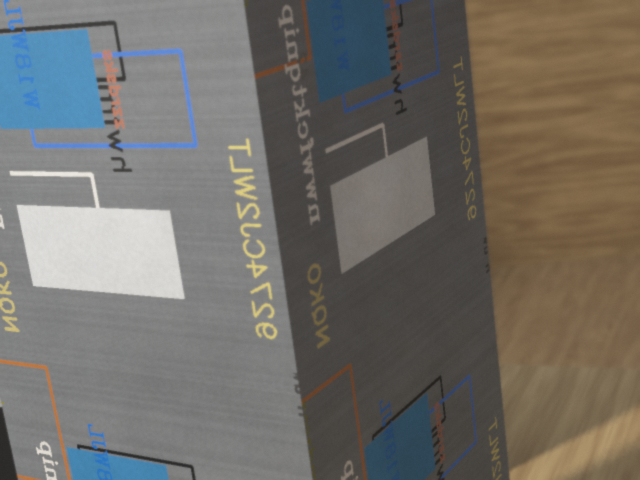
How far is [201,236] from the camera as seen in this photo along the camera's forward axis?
0.634 ft

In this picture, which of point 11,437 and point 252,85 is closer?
point 252,85

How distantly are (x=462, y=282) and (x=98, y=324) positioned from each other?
7.4cm

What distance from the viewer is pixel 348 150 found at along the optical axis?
20.2cm

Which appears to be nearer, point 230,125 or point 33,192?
point 230,125

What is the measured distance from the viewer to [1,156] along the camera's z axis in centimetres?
21.2

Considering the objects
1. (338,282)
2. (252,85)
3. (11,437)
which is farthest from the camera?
(11,437)

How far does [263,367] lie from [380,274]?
3.1 cm

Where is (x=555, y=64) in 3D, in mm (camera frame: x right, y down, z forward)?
(578, -430, 2935)

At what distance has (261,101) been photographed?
18.0 centimetres

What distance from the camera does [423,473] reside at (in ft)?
0.76

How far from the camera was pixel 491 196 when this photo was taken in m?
3.04

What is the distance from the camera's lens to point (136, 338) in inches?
8.20

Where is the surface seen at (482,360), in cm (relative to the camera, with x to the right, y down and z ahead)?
(3.4, 2.5, 25.1)

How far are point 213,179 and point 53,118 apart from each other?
0.03 meters

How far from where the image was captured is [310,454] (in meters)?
0.20

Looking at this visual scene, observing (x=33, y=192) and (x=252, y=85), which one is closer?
(x=252, y=85)

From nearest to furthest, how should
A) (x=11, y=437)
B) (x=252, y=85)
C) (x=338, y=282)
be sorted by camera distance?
(x=252, y=85) < (x=338, y=282) < (x=11, y=437)

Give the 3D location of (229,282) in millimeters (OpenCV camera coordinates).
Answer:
(-15, 7, 193)

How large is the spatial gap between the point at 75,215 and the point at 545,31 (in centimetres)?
281.6

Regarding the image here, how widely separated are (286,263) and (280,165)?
15 mm

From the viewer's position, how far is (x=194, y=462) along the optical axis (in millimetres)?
210
